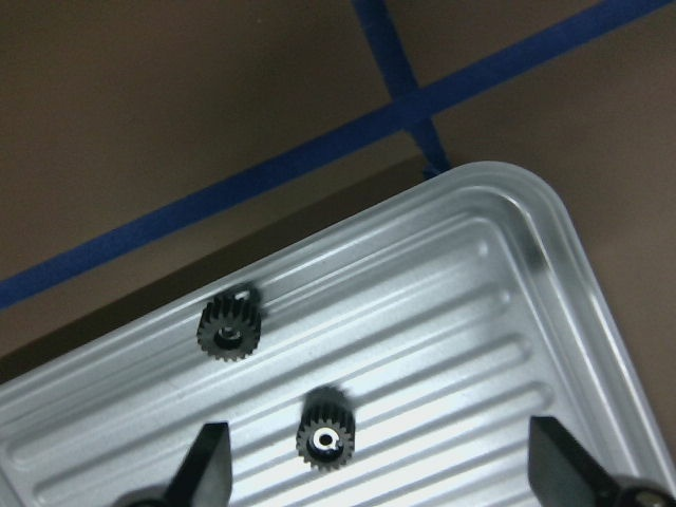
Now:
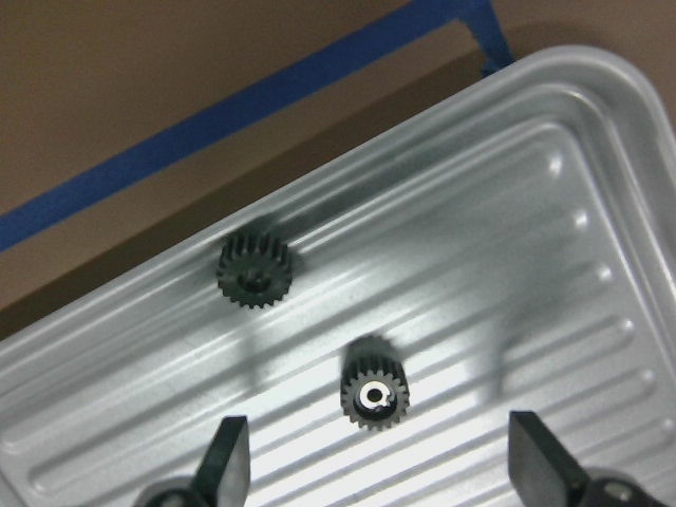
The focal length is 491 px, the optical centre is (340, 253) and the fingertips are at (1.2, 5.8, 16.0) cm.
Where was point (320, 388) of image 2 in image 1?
[281, 430]
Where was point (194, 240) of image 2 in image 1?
[182, 301]
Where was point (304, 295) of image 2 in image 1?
[271, 349]
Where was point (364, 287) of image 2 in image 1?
[322, 346]
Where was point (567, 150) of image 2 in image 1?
[494, 240]
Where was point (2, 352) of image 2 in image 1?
[21, 384]
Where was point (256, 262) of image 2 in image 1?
[229, 323]
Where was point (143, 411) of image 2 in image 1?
[132, 440]
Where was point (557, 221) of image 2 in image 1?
[484, 298]
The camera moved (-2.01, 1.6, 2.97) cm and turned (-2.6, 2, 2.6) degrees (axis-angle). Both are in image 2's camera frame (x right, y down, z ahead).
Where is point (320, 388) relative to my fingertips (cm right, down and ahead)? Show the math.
Same point in image 1: (281, 430)
Lens distortion: small
Without the rotation = (281, 430) rotated by (2.6, -2, -2.6) degrees = (272, 409)
Disparity in x = 272 - 320 = -48 px
Pixels from centre = 272 - 340 = -68 px
Depth = (focal length * move right - pixels from centre * move ahead) / disparity = (491 * (-2.01) - (-68) * 2.97) / (-48) = (-986.91 - (-201.96)) / (-48) = -784.95 / (-48) = 16.4 cm
Right of the camera = (x - centre x) * depth / focal length = (320 - 340) * 16.4 / 491 = -0.7 cm
Down from the camera = (y - centre y) * depth / focal length = (388 - 253) * 16.4 / 491 = 4.5 cm
Offset = (right, down, depth) - fingertips = (-0.7, 4.5, 16.4) - (1.2, 5.8, 16.0) = (-1.9, -1.3, 0.4) cm
Between the fingers? maybe
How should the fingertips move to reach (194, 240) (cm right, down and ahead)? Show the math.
Same point in image 1: (182, 301)
Lens distortion: small
Without the rotation = (182, 301) rotated by (2.6, -2, -2.6) degrees = (165, 287)
Disparity in y = 287 - 240 = 47 px
Pixels from centre = 287 - 253 = 34 px
Depth = (focal length * move down - pixels from centre * move ahead) / disparity = (491 * 1.6 - 34 * 2.97) / 47 = (785.6 - 100.98) / 47 = 684.62 / 47 = 14.6 cm
Right of the camera = (x - centre x) * depth / focal length = (194 - 340) * 14.6 / 491 = -4.3 cm
Down from the camera = (y - centre y) * depth / focal length = (240 - 253) * 14.6 / 491 = -0.4 cm
Offset = (right, down, depth) - fingertips = (-4.3, -0.4, 14.6) - (1.2, 5.8, 16.0) = (-5.5, -6.2, -1.4) cm
Between the fingers? no
